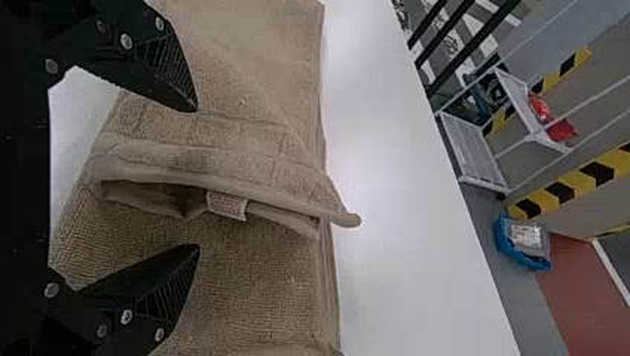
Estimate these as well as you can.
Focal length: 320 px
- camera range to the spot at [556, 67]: 191.2 centimetres.
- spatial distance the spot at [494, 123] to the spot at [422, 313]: 229.0 centimetres.
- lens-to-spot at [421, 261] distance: 28.7 centimetres.
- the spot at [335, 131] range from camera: 33.5 centimetres.
